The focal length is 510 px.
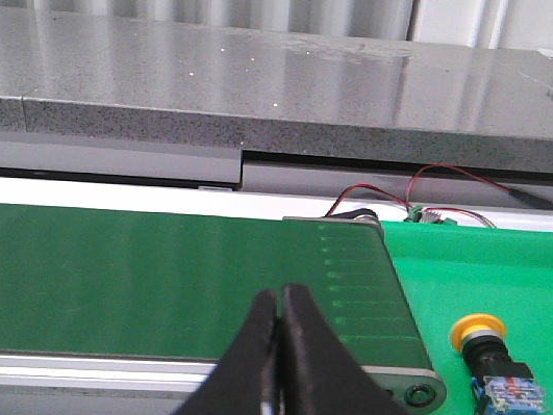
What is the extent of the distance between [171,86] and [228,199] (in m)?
0.161

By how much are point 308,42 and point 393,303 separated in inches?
30.22

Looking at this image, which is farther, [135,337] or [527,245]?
[527,245]

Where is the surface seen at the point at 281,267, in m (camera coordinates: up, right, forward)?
(-0.040, 0.003, 0.343)

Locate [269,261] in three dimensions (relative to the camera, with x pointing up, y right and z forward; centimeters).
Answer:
(-3.7, -0.5, 34.8)

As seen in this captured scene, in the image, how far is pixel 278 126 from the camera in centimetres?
54.5

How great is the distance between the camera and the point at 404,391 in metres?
0.271

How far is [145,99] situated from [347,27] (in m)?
0.624

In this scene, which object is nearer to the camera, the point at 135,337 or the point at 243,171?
the point at 135,337

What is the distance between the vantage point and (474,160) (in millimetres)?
564

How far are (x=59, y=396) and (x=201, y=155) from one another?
13.43 inches

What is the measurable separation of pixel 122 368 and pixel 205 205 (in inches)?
11.92

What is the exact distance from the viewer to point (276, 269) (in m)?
0.340

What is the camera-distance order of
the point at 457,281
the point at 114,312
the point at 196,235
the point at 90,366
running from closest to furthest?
the point at 90,366, the point at 114,312, the point at 196,235, the point at 457,281

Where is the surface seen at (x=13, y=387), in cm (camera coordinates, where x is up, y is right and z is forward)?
(-9.1, -13.3, 26.6)

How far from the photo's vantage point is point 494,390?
1.035ft

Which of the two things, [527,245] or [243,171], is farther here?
[243,171]

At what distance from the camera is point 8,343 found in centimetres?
26.5

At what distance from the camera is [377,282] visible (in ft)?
1.110

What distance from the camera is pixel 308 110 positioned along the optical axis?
0.577 meters

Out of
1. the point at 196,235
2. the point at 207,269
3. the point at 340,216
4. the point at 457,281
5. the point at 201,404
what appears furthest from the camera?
the point at 457,281

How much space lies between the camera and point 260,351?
85 millimetres

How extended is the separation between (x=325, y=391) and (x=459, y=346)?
1.090ft
